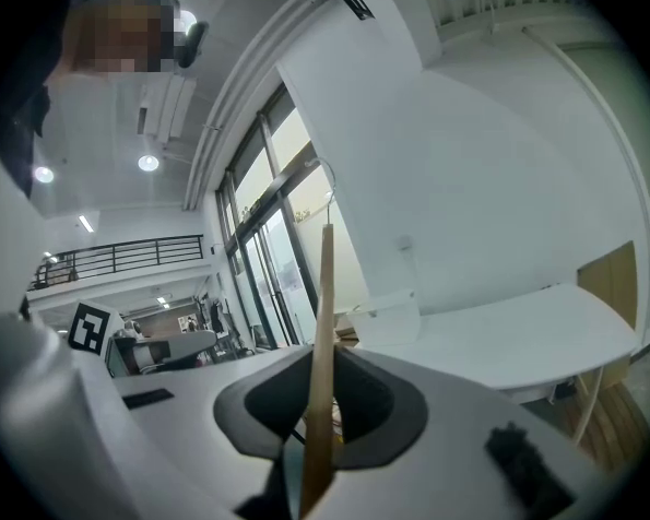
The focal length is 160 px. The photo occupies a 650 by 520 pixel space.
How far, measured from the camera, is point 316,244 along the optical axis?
210.8 centimetres

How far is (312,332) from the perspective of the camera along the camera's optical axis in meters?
2.354

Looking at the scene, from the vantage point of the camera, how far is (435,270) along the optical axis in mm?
965

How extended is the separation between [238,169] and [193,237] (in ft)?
9.117

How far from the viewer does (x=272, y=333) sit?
3.137m

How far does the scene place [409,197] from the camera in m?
1.016

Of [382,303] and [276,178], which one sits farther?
[276,178]

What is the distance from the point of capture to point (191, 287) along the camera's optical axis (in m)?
4.866

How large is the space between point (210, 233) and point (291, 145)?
3508 millimetres

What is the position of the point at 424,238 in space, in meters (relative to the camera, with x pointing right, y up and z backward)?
(0.655, 0.144, -0.990)

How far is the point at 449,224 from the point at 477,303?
1.737 feet

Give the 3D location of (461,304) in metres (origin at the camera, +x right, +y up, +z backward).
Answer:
(0.879, -0.280, -0.861)

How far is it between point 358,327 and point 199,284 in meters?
6.332

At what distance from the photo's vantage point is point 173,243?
394.1cm

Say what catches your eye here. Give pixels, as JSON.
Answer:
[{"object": "hanger", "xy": [321, 355]}]

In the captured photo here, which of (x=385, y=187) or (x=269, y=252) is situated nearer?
(x=385, y=187)

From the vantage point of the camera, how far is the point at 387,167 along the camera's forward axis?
42.33 inches

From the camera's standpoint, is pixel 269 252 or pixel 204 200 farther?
pixel 204 200
